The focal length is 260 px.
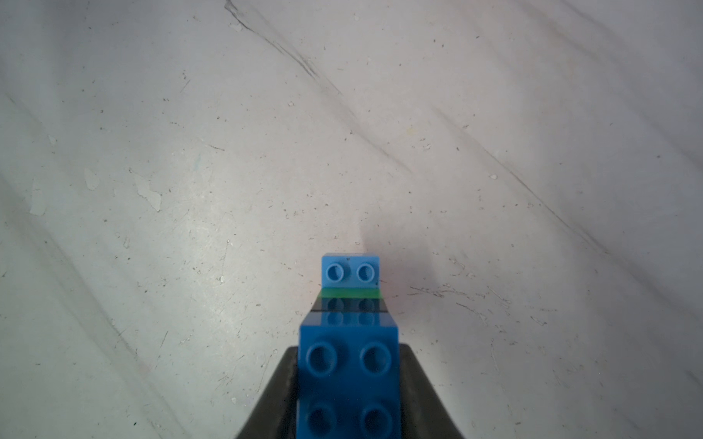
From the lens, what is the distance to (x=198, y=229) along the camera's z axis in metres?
0.200

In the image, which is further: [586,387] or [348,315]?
[586,387]

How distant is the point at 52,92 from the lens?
0.203 meters

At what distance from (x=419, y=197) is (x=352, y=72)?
10.6 centimetres

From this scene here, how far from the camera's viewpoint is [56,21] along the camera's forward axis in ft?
0.672

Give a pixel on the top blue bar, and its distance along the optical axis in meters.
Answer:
(348, 383), 0.078 meters

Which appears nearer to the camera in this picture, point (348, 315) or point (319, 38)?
point (348, 315)

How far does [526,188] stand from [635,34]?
142mm

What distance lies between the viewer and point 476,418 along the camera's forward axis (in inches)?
7.72

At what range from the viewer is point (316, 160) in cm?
20.1

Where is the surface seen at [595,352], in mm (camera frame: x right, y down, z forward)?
(178, 91, 197)

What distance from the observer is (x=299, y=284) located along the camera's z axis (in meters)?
0.199

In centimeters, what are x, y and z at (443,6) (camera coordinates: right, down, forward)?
(7.3, -15.8, 20.5)

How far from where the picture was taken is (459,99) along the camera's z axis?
203 mm

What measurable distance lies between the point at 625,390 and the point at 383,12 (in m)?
0.320

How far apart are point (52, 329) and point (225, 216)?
157 millimetres

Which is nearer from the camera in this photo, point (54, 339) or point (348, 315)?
point (348, 315)

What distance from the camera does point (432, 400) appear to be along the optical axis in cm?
7.0
